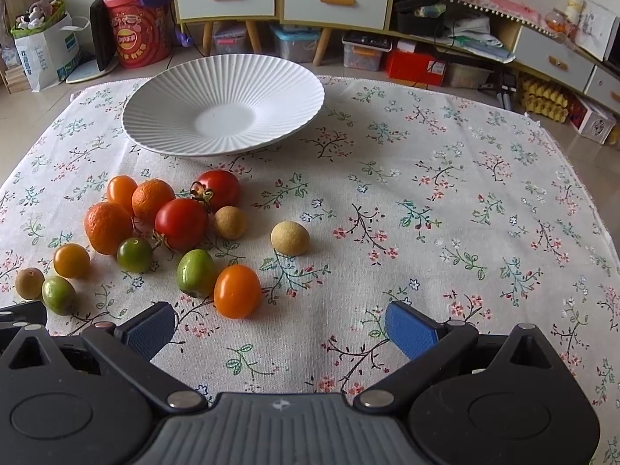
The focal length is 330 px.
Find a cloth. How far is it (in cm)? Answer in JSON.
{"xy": [444, 204], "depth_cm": 27.3}
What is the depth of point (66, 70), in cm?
117.6
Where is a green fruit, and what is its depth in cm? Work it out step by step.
Location: (198, 273)
Edges: (190, 295), (204, 250)
Size in pixels = √((204 - 190)² + (295 - 250)²) = 47 px
Real size ≈ 3.2 cm
Distance = focal length · real size / size in pixels = 330 · 3.2 / 47 = 22.5 cm
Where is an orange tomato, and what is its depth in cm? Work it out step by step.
Location: (237, 287)
Edges: (237, 264), (237, 318)
Size in pixels = 318 - 264 = 54 px
Real size ≈ 3.4 cm
Distance = focal length · real size / size in pixels = 330 · 3.4 / 54 = 20.8 cm
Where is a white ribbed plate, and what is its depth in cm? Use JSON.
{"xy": [215, 105], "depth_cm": 35.4}
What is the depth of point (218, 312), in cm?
21.3
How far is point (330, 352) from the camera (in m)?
0.196
